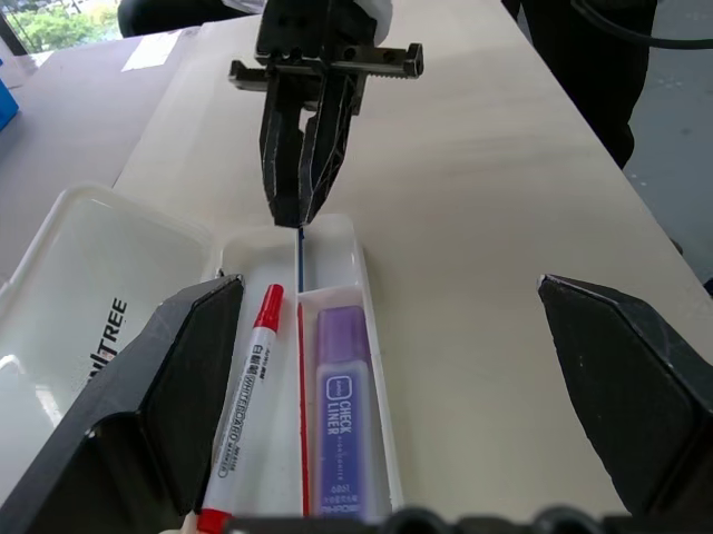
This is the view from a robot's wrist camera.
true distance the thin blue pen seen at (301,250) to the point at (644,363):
223 millimeters
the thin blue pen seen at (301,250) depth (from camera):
276 millimeters
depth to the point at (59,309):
194 millimeters
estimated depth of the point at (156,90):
498 millimeters
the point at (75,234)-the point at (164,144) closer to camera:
the point at (75,234)
